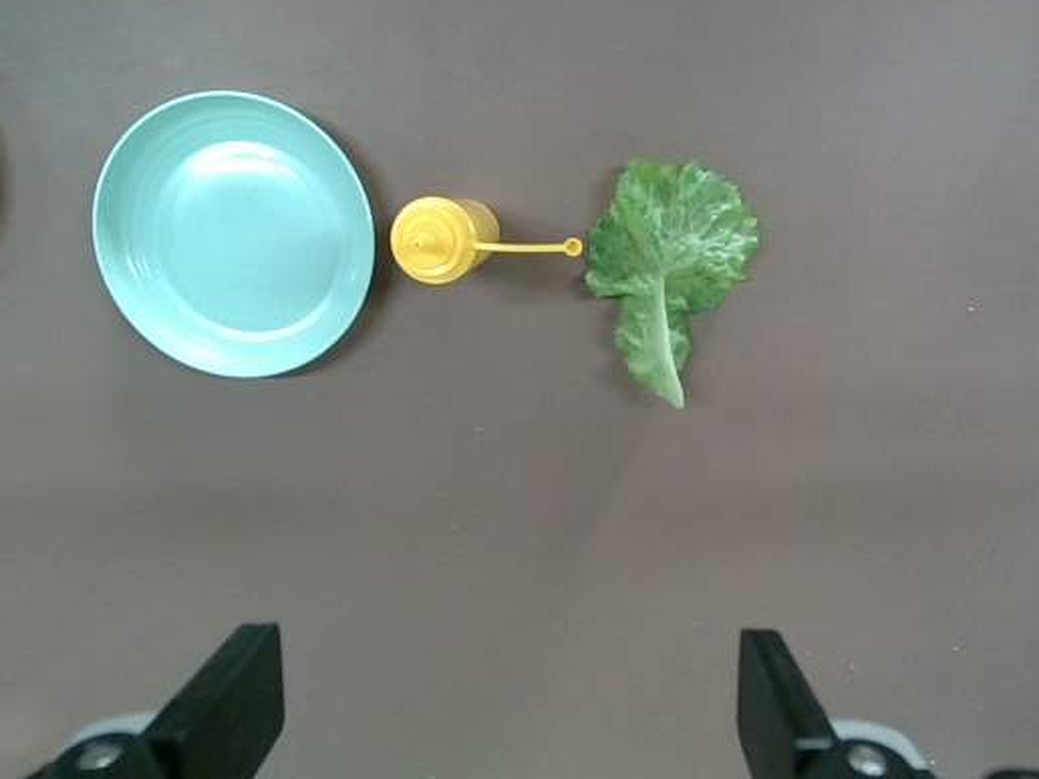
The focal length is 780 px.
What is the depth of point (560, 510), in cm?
61.1
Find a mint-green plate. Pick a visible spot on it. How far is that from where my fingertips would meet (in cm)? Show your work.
Where the fingertips would meet: pixel (517, 647), depth ≈ 16.4 cm
Mint-green plate: pixel (234, 240), depth ≈ 56.3 cm
Forward = object depth - fingertip depth = 56.3 - 16.4 = 39.9 cm
Right of the fingertips ≈ -23.2 cm
Down from the fingertips ≈ -14.9 cm
Distance = sqrt(forward^2 + right^2 + down^2) = sqrt(39.9^2 + (-23.2)^2 + (-14.9)^2) = 48.5 cm
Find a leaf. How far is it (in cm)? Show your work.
Position in the image: (673, 244)
Edge pixels: (621, 350), (706, 172)
Size in pixels = sqrt((706 - 621)^2 + (350 - 172)^2) = 197 px
True size ≈ 14.0 cm
Depth = focal length * true size / size in pixels = 780 * 14.0 / 197 = 55.4 cm
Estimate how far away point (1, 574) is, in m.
0.62
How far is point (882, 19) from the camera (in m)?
0.54
